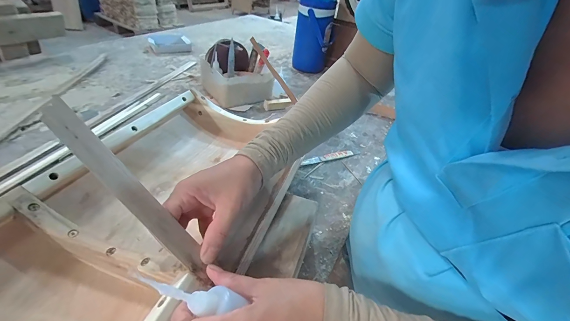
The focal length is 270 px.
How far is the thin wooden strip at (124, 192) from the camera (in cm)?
23.0
